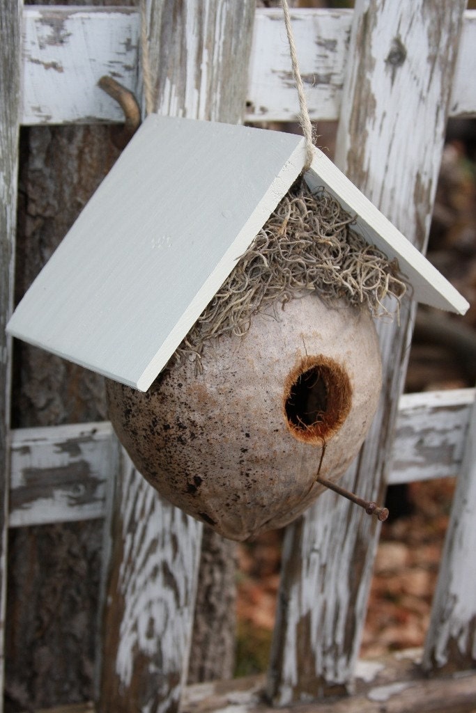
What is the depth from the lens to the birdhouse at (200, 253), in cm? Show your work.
Edge pixels: (8, 334), (405, 239)
Actual size across the line of sight ≈ 23.2 cm
Apparent size = sqrt((405 - 8)^2 + (334 - 239)^2) = 408 px
Focal length ≈ 2010 px
Distance = focal length * actual size / apparent size = 2010 * 23.2 / 408 = 114.3 cm
